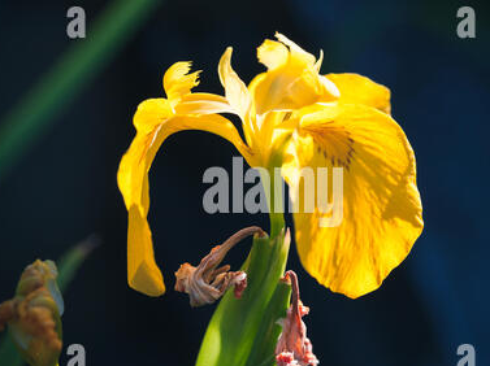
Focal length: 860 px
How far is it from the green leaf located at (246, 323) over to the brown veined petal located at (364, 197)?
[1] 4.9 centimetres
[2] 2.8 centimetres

1

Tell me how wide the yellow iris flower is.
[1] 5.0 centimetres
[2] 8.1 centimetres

2

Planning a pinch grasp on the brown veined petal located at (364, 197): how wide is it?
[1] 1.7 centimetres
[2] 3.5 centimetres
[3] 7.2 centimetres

2

